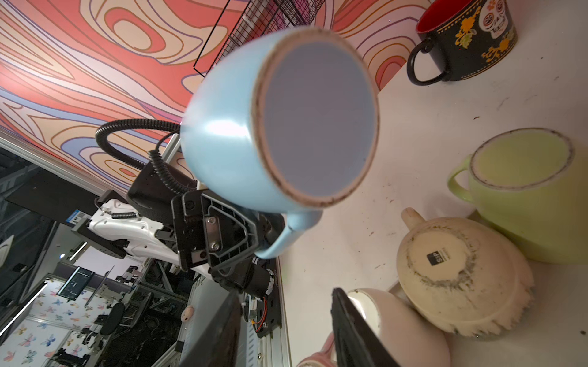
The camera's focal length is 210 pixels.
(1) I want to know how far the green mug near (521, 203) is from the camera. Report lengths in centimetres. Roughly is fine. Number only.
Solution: 16
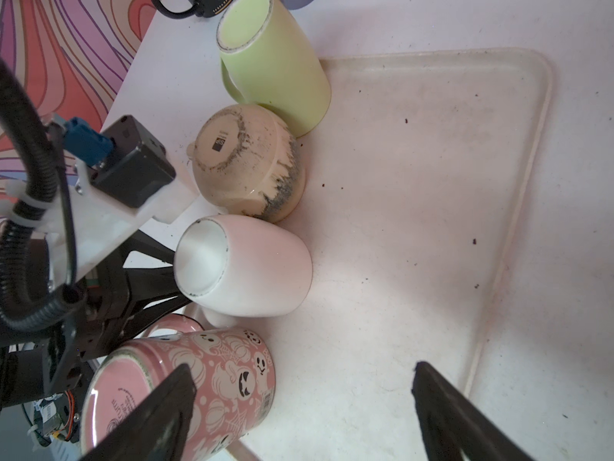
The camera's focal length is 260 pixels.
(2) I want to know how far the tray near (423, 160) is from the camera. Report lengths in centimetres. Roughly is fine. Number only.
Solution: 23
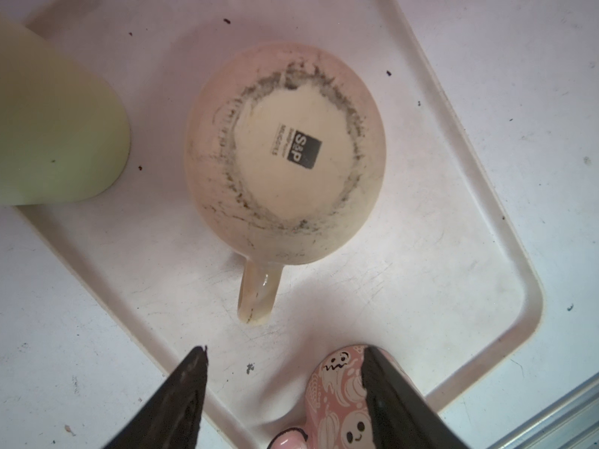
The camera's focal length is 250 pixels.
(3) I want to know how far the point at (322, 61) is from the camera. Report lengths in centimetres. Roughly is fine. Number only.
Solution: 9
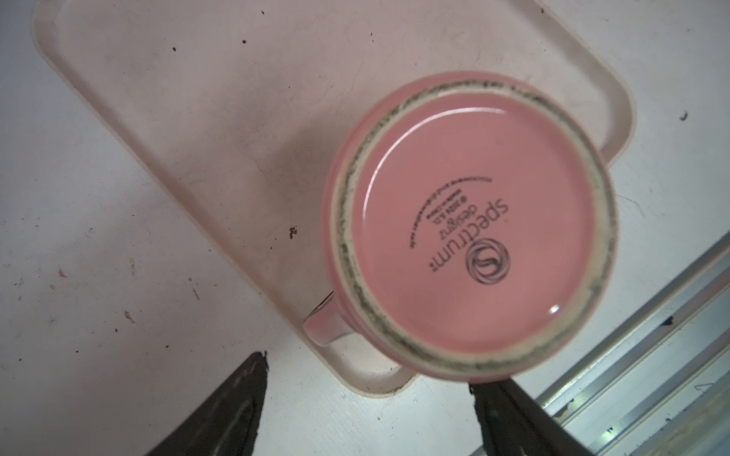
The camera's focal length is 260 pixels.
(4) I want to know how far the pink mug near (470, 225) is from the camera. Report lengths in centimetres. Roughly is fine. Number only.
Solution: 7
